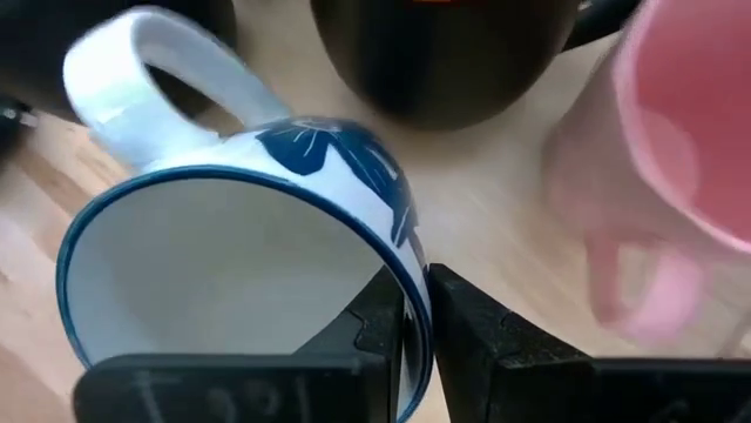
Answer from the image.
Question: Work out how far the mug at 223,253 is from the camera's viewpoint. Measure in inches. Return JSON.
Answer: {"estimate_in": 4.6}

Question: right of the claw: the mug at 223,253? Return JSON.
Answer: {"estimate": false}

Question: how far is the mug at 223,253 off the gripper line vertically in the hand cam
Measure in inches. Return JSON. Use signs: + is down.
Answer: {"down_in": -0.1}

